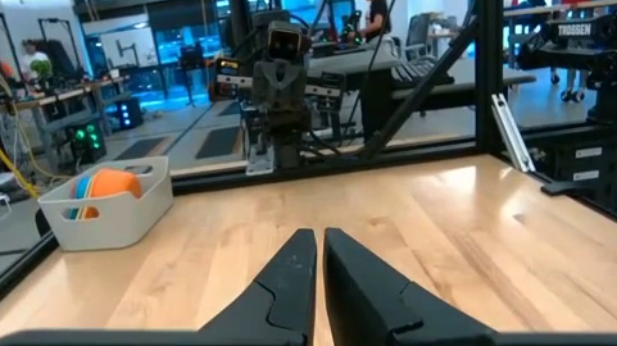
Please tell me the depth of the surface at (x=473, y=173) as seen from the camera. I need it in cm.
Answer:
around 68.3 centimeters
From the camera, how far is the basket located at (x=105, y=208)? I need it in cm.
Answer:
around 55.4 centimeters
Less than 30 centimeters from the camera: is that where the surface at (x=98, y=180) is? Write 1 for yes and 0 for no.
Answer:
0
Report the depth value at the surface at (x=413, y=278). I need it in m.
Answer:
around 0.425 meters
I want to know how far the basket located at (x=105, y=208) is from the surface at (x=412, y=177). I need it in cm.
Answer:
around 47.7 centimeters
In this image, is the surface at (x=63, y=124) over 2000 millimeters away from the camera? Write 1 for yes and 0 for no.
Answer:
1
